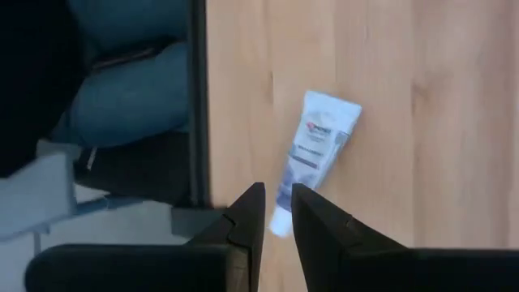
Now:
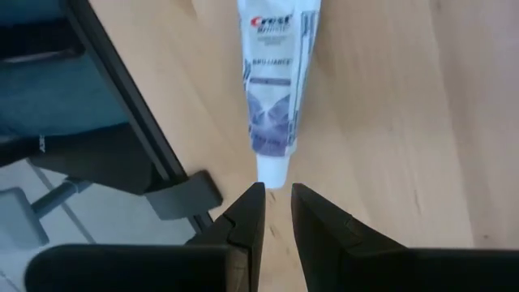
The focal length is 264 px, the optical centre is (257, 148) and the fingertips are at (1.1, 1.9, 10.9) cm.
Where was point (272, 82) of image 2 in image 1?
[306, 163]
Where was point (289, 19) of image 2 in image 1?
[330, 131]
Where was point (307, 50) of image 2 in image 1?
[335, 153]
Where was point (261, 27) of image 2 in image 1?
[312, 129]
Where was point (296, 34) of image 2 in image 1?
[331, 141]
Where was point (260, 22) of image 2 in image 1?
[313, 126]
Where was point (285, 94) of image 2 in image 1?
[311, 173]
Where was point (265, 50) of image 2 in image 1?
[309, 142]
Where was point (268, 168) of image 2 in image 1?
[282, 218]
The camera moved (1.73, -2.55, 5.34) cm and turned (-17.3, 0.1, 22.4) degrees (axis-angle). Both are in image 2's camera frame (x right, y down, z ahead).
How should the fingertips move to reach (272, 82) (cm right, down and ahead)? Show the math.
In image 1: (306, 163)
Lens distortion: small
Without the rotation = (306, 163) rotated by (17.3, -0.1, -22.4) degrees = (294, 63)
Parallax in x = 294 - 272 = 22 px
Pixels from centre = 294 - 257 = 37 px
Depth = (focal length · move right - pixels from centre · move ahead) / parallax = (264 · 1.73 - 37 · 5.34) / 22 = (456.72 - 197.58) / 22 = 259.14 / 22 = 11.8 cm
Right of the camera = (x - centre x) · depth / focal length = (272 - 257) · 11.8 / 264 = 0.7 cm
Down from the camera = (y - centre y) · depth / focal length = (82 - 148) · 11.8 / 264 = -3.0 cm
From the fingertips = (right, down, depth) - fingertips = (0.7, -3.0, 11.8) - (1.1, 1.9, 10.9) = (-0.4, -4.9, 0.9) cm
If I closed now, would that point be between the fingertips? no
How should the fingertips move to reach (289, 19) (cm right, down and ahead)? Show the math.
In image 1: (330, 131)
Lens distortion: small, but the shift is too small to rely on once the turn is undone
Depth ≈ 10.6 cm
Right of the camera = (x - centre x) · depth / focal length = (289 - 257) · 10.6 / 264 = 1.3 cm
Down from the camera = (y - centre y) · depth / focal length = (19 - 148) · 10.6 / 264 = -5.2 cm
From the fingertips = (right, down, depth) - fingertips = (1.3, -5.2, 10.6) - (1.1, 1.9, 10.9) = (0.2, -7.1, -0.3) cm
If I closed now, would that point be between the fingertips? no
